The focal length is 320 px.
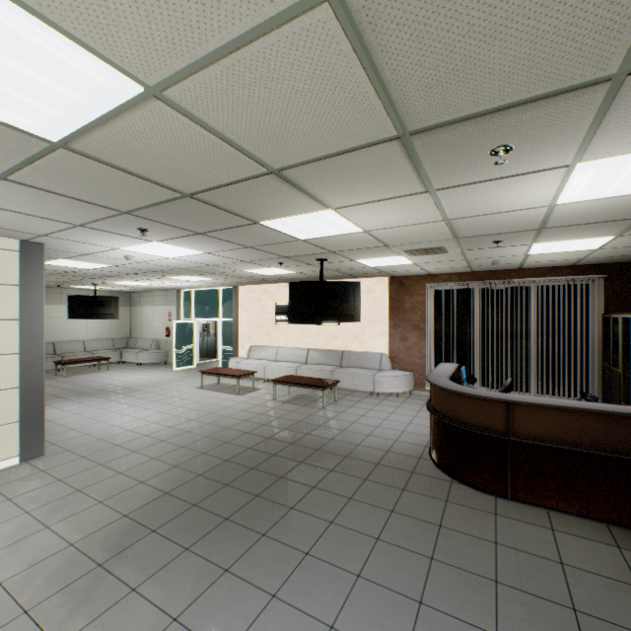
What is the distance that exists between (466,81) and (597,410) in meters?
3.49

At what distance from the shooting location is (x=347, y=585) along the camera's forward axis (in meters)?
2.54

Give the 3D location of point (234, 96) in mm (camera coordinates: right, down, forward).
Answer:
(-414, -1117, 1606)

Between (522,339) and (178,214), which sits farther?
(522,339)

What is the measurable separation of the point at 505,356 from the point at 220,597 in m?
7.78

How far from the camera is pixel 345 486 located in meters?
4.01

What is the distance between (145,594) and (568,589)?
3337 mm

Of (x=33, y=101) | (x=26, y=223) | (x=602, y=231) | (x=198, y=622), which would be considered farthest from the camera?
(x=602, y=231)

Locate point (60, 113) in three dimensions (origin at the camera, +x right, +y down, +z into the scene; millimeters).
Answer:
(-1412, -1117, 1748)

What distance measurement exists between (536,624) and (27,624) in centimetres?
358

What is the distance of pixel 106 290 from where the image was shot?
46.0 ft

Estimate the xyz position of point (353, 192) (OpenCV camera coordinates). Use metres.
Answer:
(0.35, -1.12, 2.87)

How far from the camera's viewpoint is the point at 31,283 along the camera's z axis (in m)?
4.75

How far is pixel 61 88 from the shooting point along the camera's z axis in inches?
61.1

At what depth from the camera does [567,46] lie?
4.30 ft

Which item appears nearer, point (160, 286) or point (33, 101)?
point (33, 101)

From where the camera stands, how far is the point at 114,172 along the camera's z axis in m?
2.46

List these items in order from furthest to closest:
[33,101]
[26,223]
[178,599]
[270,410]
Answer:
[270,410] → [26,223] → [178,599] → [33,101]

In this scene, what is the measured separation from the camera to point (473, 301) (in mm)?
8195

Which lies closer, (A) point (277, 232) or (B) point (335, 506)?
(B) point (335, 506)

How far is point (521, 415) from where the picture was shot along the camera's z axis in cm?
363

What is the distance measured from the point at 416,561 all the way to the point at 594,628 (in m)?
1.20

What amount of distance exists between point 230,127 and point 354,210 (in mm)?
1744
